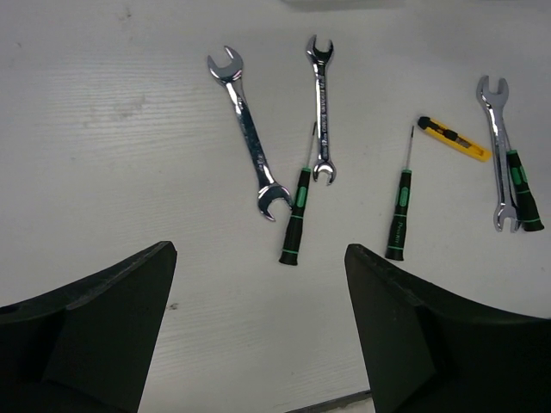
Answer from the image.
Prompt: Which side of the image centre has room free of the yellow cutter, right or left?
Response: Left

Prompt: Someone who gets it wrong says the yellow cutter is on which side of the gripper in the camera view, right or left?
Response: Left

